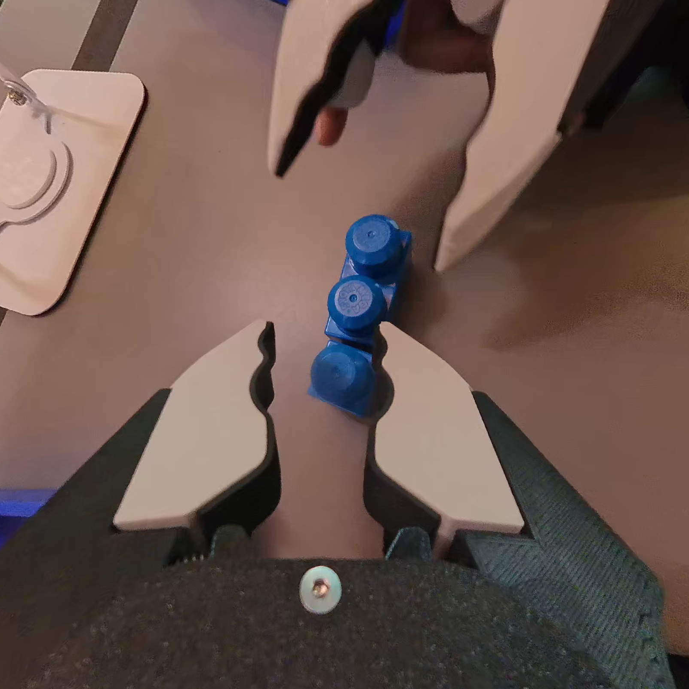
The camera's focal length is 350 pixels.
The point at [320, 355] closer than the point at [91, 494]? Answer in JSON.
=> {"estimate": false}
does the point at [636, 108] sit further than 100 mm away from the lens
Answer in JSON.
=> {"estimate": true}
Less than 100 mm between the lens and the point at [343, 431]? Answer in JSON.
=> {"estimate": false}
How far is the point at [662, 141] from me, looking through this camera (mm)? Answer in JSON.
=> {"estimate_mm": 208}
